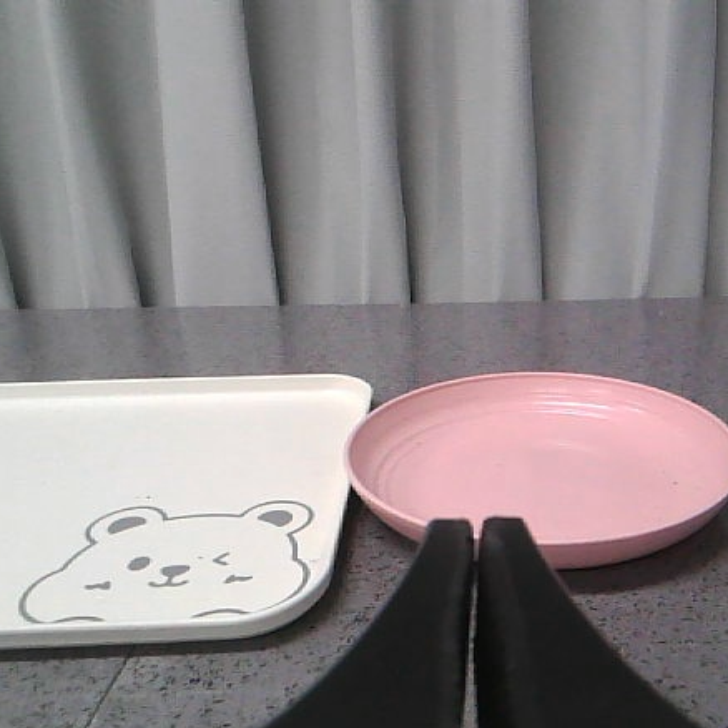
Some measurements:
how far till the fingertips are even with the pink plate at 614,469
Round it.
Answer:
29 centimetres more.
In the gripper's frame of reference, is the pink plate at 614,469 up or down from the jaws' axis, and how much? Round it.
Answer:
It's 13 centimetres down in the gripper's frame.
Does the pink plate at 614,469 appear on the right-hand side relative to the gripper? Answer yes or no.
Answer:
Yes
